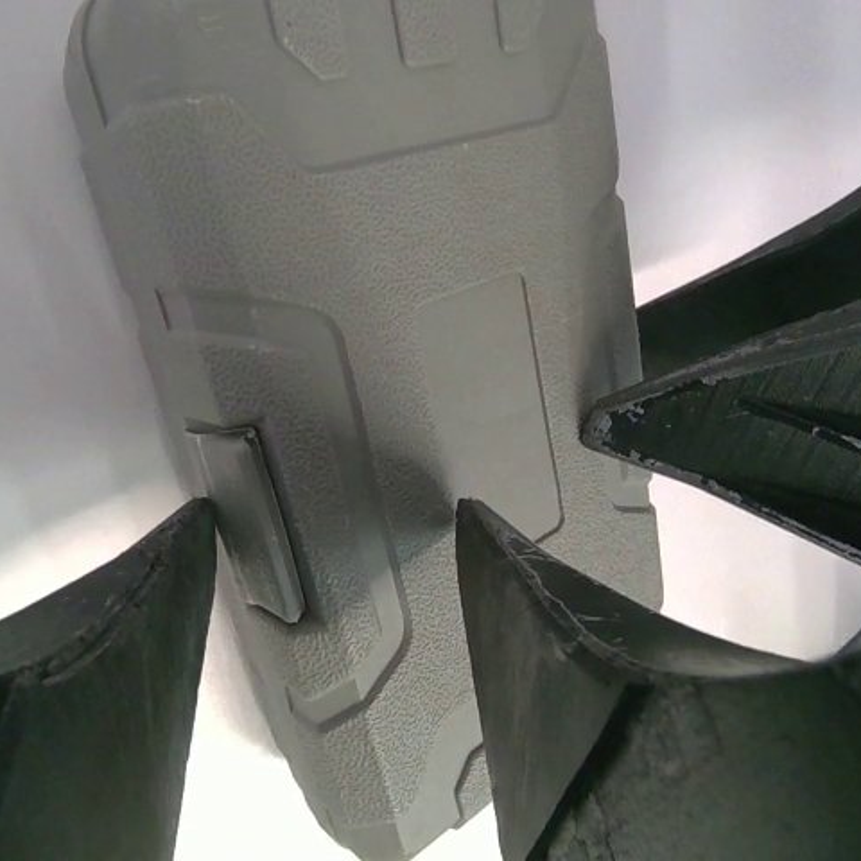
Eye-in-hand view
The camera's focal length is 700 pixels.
Would the side latch be in the half of this photo touching the neighbouring image if the neighbour went on the right?
no
Suppose someone pokes the side latch so it slides left in the picture; does it go toward the centre or away from the centre of the frame?
away from the centre
